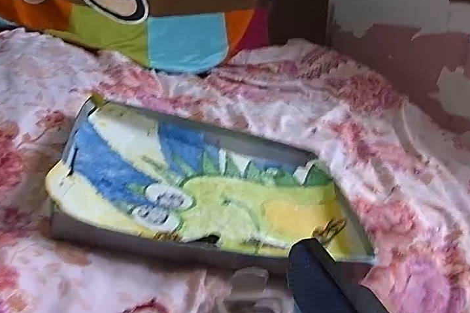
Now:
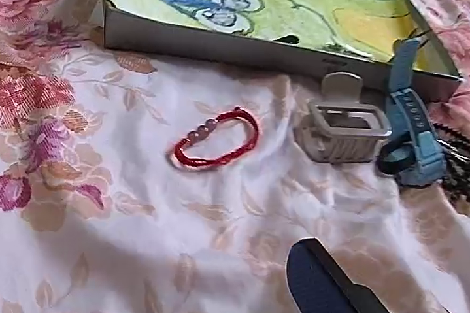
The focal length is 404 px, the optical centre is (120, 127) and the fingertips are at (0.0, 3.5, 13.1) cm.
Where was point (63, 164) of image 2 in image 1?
out of view
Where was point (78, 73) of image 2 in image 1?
[24, 261]
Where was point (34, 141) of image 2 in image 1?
out of view
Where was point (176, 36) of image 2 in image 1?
[109, 237]
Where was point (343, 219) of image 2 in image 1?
out of view
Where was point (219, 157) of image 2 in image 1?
out of view
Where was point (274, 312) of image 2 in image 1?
out of view
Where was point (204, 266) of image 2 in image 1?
out of view
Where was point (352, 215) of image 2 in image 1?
out of view
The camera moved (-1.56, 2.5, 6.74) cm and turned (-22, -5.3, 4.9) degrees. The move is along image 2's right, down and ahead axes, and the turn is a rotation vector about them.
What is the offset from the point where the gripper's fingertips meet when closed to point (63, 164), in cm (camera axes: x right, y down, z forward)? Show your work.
Same point in image 1: out of view, so can't triangulate
Depth ≈ 20.4 cm
Right of the camera = (x − centre x) × depth / focal length = (63 − 120) × 20.4 / 404 = -2.9 cm
Down from the camera = (y − centre y) × depth / focal length = (164 − 127) × 20.4 / 404 = 1.9 cm
From the fingertips = (right, down, depth) − fingertips = (-2.9, 1.9, 20.4) − (0.0, 3.5, 13.1) = (-2.9, -1.6, 7.3) cm
If I closed now, would that point be between the fingertips? no
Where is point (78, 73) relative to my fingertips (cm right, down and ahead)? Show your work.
Same point in image 1: (24, 261)
Lens distortion: too large to triangulate
Depth ≈ 26.4 cm
Right of the camera = (x − centre x) × depth / focal length = (78 − 120) × 26.4 / 404 = -2.7 cm
Down from the camera = (y − centre y) × depth / focal length = (73 − 127) × 26.4 / 404 = -3.5 cm
From the fingertips = (right, down, depth) − fingertips = (-2.7, -3.5, 26.4) − (0.0, 3.5, 13.1) = (-2.7, -7.0, 13.3) cm
If I closed now, would that point be between the fingertips? no
